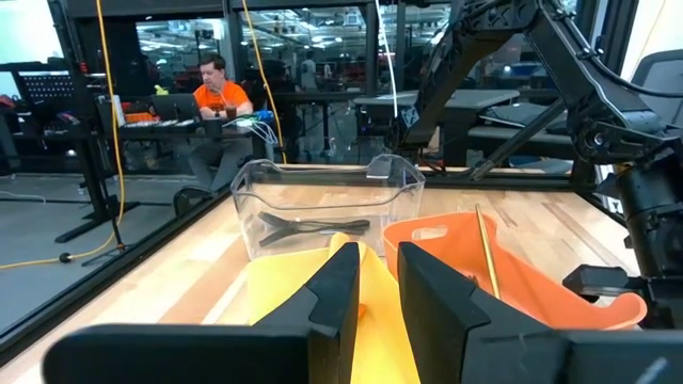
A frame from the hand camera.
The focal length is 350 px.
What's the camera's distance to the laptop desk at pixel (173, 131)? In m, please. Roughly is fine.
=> about 2.1 meters
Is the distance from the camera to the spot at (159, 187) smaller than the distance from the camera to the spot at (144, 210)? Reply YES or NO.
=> NO
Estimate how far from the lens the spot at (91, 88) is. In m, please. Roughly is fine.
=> about 2.1 meters
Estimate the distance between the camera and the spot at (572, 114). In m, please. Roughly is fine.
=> about 0.4 meters
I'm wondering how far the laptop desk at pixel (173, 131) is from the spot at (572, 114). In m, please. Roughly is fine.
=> about 2.2 meters
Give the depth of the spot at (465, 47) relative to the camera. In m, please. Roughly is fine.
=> about 0.5 meters
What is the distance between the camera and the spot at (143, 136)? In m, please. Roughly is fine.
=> about 2.1 meters
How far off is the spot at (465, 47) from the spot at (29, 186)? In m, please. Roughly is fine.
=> about 4.7 meters
